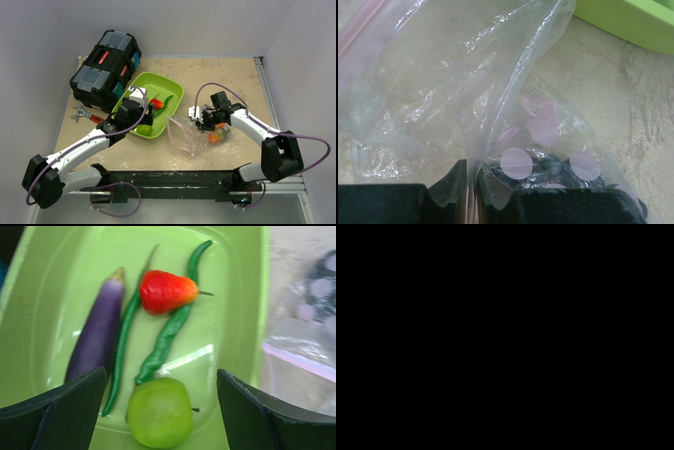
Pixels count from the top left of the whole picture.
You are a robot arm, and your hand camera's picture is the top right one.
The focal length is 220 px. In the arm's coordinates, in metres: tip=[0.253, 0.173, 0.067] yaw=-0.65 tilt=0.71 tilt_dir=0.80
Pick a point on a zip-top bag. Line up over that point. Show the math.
Zip-top bag: pixel (423, 75)
Where the gripper would land: (464, 144)
Error right in the picture ≈ -0.036 m
Error up in the picture ≈ 0.064 m
Picture right, in the arm's axes = (cos(yaw), sin(yaw)) = (cos(-0.65), sin(-0.65)) = (0.796, -0.605)
Picture up, in the arm's axes = (-sin(yaw), cos(yaw)) = (0.605, 0.796)
Move = error right × picture right + error up × picture up = -0.036 × (0.796, -0.605) + 0.064 × (0.605, 0.796) = (0.010, 0.073) m
Goal = tip + move = (0.253, 0.173) + (0.010, 0.073) = (0.263, 0.246) m
Distance to move = √(0.010² + 0.073²) = 0.074 m
Lined up before the move (within 0.02 m)? 0.074 ≥ 0.02, so no
